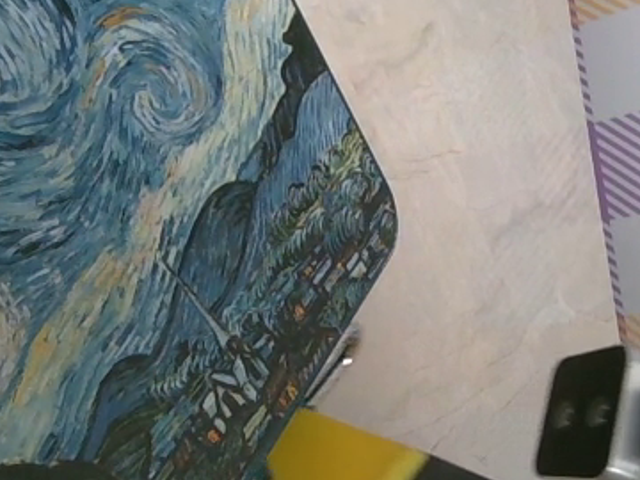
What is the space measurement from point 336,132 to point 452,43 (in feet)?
0.837

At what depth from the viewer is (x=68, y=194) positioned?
0.373ft

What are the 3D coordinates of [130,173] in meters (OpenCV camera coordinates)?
(-0.033, -0.012, 0.124)

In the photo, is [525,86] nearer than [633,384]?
No

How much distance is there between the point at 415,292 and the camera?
334mm

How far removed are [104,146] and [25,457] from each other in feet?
0.172

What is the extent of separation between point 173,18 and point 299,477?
0.106 m

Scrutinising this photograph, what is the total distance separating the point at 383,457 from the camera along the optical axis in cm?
16.0

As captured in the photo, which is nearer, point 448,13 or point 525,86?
point 448,13

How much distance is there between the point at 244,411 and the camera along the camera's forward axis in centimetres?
13.6

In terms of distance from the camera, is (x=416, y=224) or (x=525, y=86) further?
(x=525, y=86)

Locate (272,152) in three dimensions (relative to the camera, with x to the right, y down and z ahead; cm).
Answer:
(-1.0, -1.9, 15.4)

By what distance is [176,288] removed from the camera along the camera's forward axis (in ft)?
0.420

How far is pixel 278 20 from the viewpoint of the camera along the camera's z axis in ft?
0.532

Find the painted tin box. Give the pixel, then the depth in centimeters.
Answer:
[22, 175], 10.8 centimeters

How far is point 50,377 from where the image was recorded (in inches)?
4.17

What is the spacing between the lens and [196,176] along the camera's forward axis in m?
0.136

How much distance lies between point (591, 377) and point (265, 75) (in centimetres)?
13.6
